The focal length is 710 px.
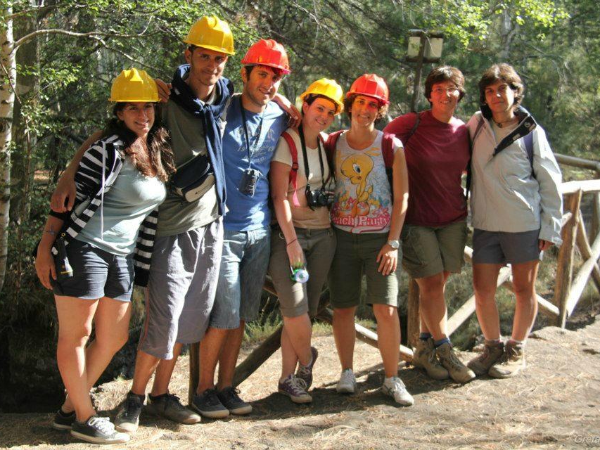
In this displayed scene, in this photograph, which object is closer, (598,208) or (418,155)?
(418,155)

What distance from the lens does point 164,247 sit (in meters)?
3.72

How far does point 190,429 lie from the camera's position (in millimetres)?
3902

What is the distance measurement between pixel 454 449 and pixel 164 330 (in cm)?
167

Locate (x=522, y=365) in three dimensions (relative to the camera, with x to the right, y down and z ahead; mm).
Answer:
(1597, 1008, 5079)

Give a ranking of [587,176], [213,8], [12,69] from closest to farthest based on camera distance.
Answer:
[12,69] < [213,8] < [587,176]

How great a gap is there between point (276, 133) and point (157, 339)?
132 cm

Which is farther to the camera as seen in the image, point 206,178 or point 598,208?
point 598,208

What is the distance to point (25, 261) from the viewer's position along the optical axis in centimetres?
766

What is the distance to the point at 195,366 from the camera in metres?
4.44

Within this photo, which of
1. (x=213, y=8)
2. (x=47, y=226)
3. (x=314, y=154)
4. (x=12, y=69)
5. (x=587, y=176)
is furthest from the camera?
(x=587, y=176)

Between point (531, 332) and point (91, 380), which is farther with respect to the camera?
point (531, 332)

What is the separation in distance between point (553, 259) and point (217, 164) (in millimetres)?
8945

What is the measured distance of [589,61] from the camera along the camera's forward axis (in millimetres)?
17184

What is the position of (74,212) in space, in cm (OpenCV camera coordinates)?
(-108, -6, 340)

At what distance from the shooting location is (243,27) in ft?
24.6

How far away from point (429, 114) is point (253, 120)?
1.26m

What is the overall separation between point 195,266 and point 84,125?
4.43 meters

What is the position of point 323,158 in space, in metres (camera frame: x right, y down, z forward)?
(0.14, -0.40, 4.23)

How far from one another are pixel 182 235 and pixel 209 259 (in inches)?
7.9

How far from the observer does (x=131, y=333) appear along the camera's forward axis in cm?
850

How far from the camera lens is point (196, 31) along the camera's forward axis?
12.1 ft

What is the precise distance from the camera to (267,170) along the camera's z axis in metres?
4.04
